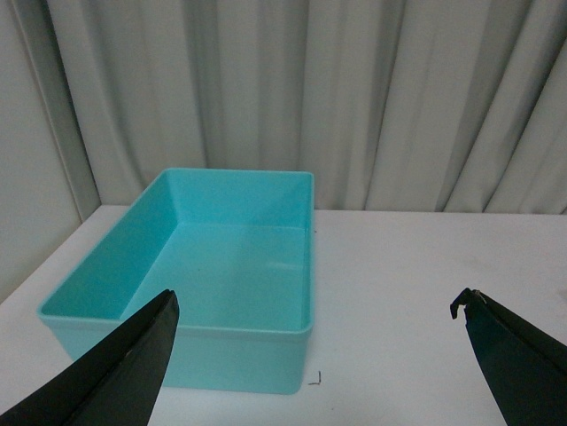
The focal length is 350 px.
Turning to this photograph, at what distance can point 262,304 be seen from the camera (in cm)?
44.4

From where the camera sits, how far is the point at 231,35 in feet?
1.561

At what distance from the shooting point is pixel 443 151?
0.556 meters

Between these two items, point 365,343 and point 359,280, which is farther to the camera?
point 359,280

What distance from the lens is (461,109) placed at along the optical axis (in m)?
0.523

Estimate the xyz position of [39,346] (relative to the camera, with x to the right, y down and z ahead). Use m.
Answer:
(-0.274, 0.144, 0.394)

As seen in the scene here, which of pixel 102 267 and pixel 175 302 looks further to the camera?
pixel 102 267

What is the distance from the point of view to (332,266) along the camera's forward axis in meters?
0.520

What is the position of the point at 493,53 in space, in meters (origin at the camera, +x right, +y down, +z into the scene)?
(0.296, -0.232, 0.494)

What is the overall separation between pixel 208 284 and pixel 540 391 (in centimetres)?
43.3

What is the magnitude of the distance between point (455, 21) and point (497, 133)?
182 mm

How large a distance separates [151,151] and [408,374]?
1.608 feet

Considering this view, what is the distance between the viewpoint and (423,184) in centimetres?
58.7

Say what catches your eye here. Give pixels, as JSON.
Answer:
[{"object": "teal bin", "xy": [308, 260]}]

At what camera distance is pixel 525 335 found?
0.079 meters

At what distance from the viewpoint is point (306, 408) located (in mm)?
336

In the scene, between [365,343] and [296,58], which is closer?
[365,343]

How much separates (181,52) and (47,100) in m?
0.205
